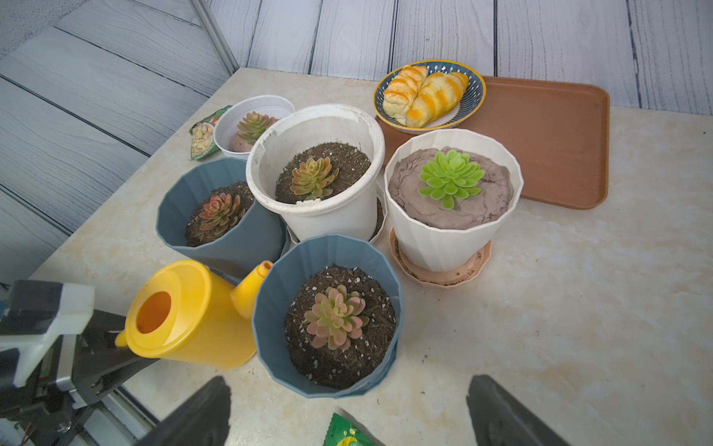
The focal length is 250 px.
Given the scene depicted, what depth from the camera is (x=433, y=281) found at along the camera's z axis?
33.1 centimetres

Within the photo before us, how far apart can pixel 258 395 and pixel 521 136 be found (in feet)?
1.772

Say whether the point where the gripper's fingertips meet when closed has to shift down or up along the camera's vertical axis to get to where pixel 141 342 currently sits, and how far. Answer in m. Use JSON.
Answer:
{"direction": "down", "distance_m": 0.032}

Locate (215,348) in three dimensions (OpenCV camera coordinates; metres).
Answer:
(-0.135, 0.102, 0.249)

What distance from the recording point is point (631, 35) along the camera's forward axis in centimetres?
37.0

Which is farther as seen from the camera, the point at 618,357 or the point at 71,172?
the point at 71,172

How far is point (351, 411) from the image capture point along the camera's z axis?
0.287m

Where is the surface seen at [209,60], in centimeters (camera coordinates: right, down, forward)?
(-40.0, -46.5, 70.1)

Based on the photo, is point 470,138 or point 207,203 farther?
point 207,203

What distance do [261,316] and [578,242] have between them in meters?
0.400

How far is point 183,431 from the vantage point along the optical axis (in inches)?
2.62

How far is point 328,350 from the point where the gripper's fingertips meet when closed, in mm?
158

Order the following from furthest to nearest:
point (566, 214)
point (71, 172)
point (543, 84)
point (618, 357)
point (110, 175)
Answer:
1. point (110, 175)
2. point (71, 172)
3. point (543, 84)
4. point (566, 214)
5. point (618, 357)

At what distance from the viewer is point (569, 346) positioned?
0.916 feet

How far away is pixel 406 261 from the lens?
348 millimetres

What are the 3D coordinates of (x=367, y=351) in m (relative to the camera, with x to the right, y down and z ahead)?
(0.015, 0.101, 0.238)

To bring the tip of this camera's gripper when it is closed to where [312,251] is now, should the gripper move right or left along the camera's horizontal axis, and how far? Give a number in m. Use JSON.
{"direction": "left", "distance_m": 0.041}

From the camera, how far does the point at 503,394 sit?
0.080m

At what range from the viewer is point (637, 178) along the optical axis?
35.7 cm

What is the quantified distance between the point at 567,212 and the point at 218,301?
17.83 inches

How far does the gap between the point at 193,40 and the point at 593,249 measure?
0.947m

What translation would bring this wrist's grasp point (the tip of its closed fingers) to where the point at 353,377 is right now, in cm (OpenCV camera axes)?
(0.1, 6.9, 13.5)

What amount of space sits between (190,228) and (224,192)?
0.207ft

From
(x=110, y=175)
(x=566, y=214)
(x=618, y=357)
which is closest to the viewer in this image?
(x=618, y=357)

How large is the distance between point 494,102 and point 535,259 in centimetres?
29.7

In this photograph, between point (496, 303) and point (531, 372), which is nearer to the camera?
point (531, 372)

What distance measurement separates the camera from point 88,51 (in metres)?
0.514
